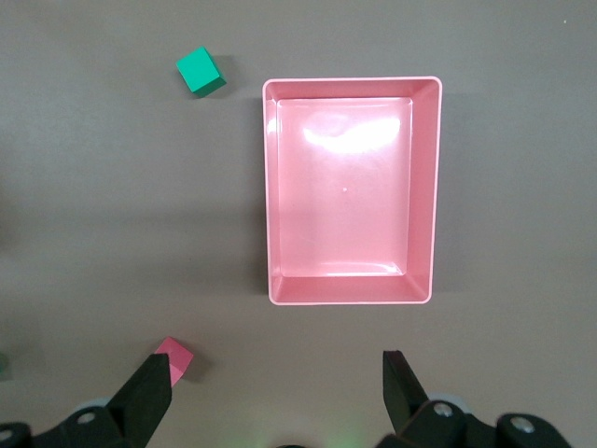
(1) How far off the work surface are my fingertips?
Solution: 45.6 cm
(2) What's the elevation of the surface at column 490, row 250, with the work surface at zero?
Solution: 0.0 cm
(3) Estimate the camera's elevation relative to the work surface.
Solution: 60.5 cm
